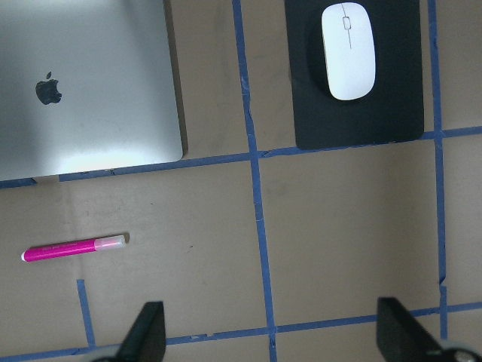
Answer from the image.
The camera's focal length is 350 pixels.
To be in line with the mouse at (347, 33), the fingertips should slide 0.109m to the right.
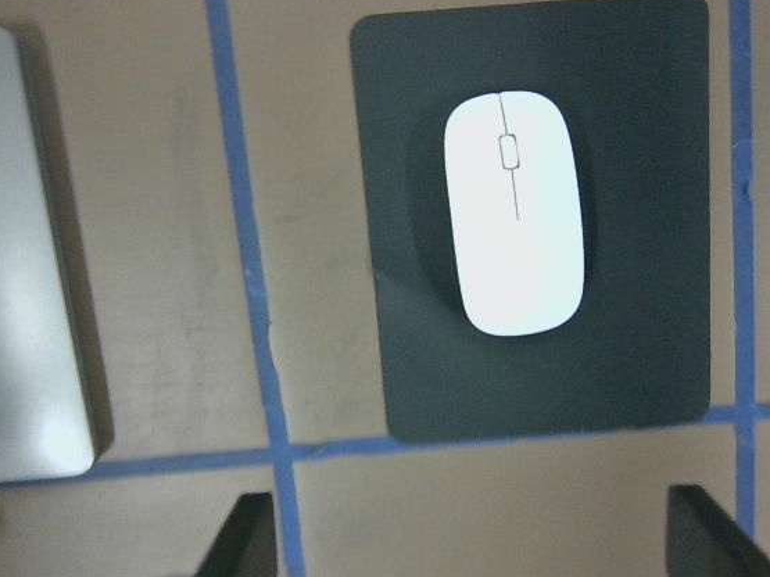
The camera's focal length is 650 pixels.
To be in line with the mouse at (514, 189), the fingertips should slide 0.029m to the right.
